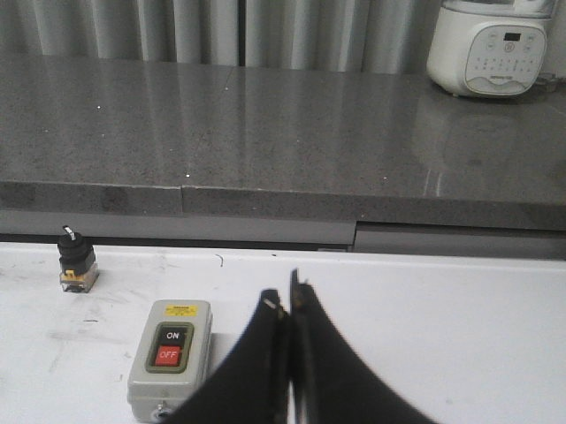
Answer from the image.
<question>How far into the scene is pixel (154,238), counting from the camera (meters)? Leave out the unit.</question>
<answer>0.595</answer>
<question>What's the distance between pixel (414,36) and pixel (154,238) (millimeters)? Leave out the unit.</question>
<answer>805</answer>
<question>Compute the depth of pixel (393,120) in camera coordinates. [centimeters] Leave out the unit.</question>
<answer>77.3</answer>
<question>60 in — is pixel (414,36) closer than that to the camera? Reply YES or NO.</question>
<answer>YES</answer>
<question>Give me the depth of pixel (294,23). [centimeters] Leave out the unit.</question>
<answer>103.0</answer>
